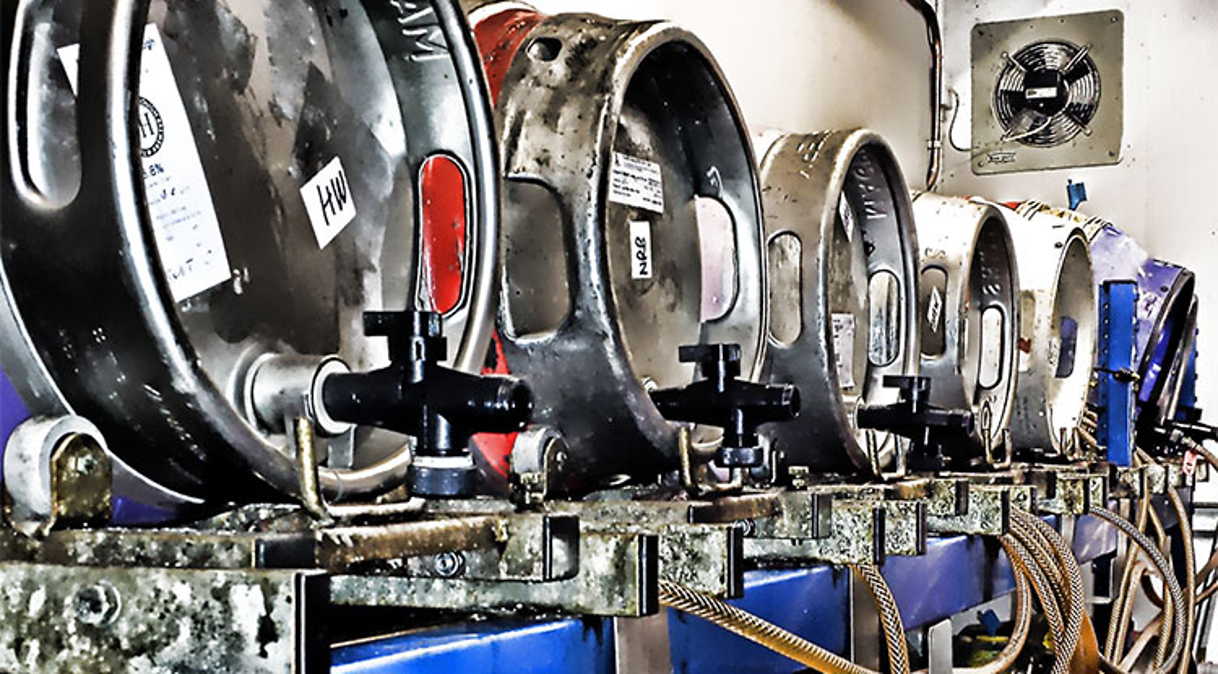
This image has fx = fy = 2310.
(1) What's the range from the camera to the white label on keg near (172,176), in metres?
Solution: 1.54
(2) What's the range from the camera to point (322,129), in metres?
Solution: 1.66
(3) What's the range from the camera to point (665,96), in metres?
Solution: 2.03
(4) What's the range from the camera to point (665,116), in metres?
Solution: 2.03
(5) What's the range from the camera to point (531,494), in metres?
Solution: 1.69
